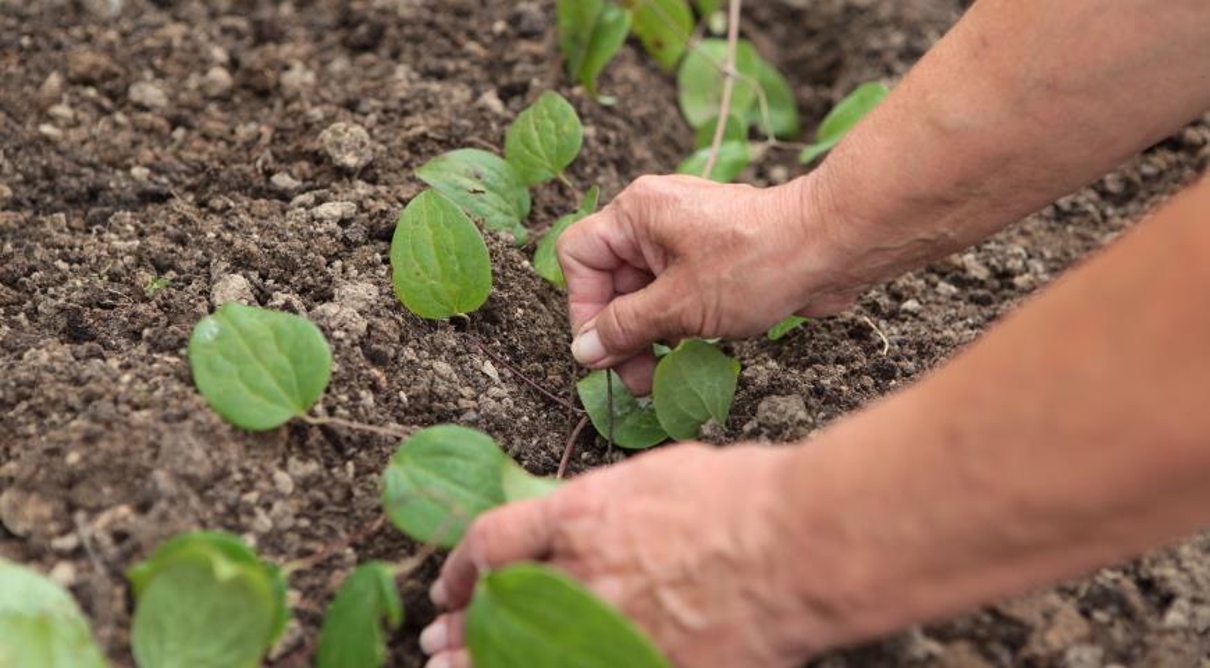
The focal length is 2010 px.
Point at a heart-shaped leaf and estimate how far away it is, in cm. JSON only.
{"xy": [259, 365], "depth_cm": 79.5}
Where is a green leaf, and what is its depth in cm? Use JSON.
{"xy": [216, 547], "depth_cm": 72.8}
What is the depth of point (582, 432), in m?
0.897
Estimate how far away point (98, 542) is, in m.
0.747
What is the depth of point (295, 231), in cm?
90.8
